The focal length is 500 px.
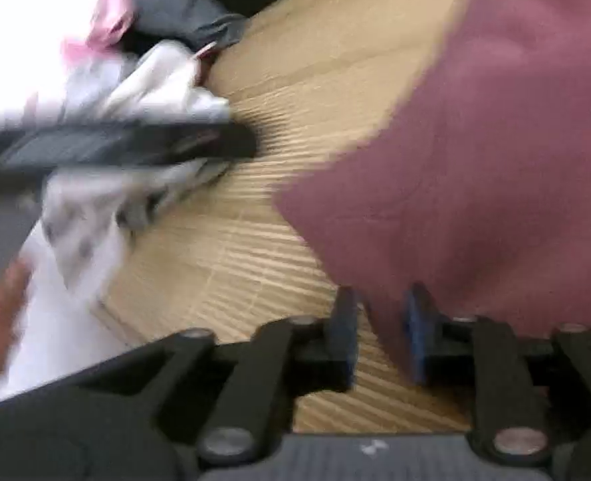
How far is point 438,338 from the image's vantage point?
0.10 metres

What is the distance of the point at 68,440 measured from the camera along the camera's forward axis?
0.06 meters

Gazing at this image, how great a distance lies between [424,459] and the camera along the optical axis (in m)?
0.06

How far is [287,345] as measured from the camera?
0.09 metres

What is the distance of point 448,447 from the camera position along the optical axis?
0.201ft

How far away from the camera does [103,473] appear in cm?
5.8

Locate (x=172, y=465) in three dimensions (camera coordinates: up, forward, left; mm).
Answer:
(-29, 60, 17)

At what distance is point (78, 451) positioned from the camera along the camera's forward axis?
0.06 m

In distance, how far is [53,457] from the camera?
2.37 inches

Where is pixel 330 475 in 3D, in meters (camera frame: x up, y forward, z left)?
(-0.030, 0.058, -0.004)

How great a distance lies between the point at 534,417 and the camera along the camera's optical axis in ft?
0.21

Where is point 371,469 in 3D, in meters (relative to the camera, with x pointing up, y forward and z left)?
(-0.030, 0.059, -0.009)
